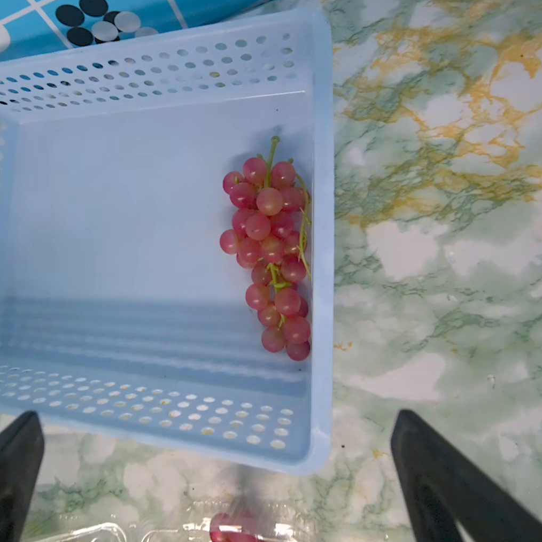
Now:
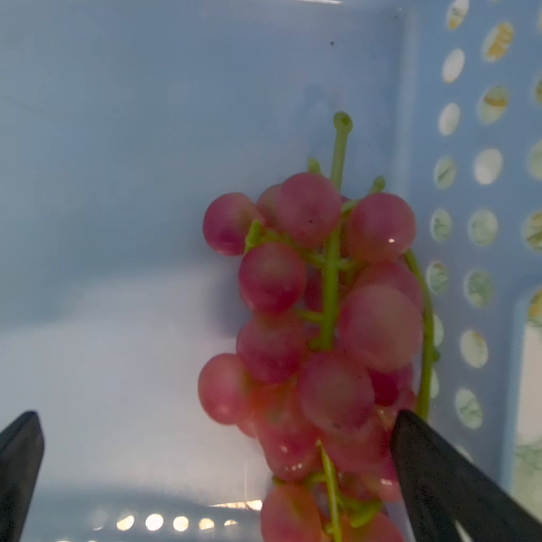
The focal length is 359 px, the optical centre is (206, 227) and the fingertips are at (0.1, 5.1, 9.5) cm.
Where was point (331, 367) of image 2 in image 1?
[263, 223]
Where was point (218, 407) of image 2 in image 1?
[226, 246]
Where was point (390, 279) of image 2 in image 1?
[286, 190]
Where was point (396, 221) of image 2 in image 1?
[286, 170]
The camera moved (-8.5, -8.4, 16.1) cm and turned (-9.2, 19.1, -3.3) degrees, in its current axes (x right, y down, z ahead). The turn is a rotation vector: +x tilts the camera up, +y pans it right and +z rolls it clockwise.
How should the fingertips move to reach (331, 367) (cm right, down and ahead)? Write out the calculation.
In image 1: (263, 223)
Lens distortion: small
With the camera's turn undone = (263, 223) rotated by (9.2, -19.1, 3.3) degrees = (144, 164)
Parallax in y = 164 - 367 = -203 px
Pixels from centre = 164 - 227 = -63 px
Depth = (focal length * move down - pixels from centre * move ahead) / parallax = (359 * (-8.4) - (-63) * 16.1) / (-203) = (-3015.6 - (-1014.3)) / (-203) = -2001.3 / (-203) = 9.9 cm
Right of the camera: about 3.4 cm
Down from the camera: about 3.6 cm
From the fingertips = (right, down, depth) - fingertips = (3.4, 3.6, 9.9) - (0.1, 5.1, 9.5) = (3.3, -1.5, 0.4) cm
Between the fingers? maybe
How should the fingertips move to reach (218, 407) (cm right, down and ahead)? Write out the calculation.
In image 1: (226, 246)
Lens distortion: small
With the camera's turn undone = (226, 246) rotated by (9.2, -19.1, 3.3) degrees = (104, 185)
Parallax in y = 185 - 407 = -222 px
Pixels from centre = 185 - 227 = -42 px
Depth = (focal length * move down - pixels from centre * move ahead) / parallax = (359 * (-8.4) - (-42) * 16.1) / (-222) = (-3015.6 - (-676.2)) / (-222) = -2339.4 / (-222) = 10.5 cm
Right of the camera: about 0.3 cm
Down from the camera: about 4.9 cm
From the fingertips = (right, down, depth) - fingertips = (0.3, 4.9, 10.5) - (0.1, 5.1, 9.5) = (0.2, -0.2, 1.0) cm
Between the fingers? maybe
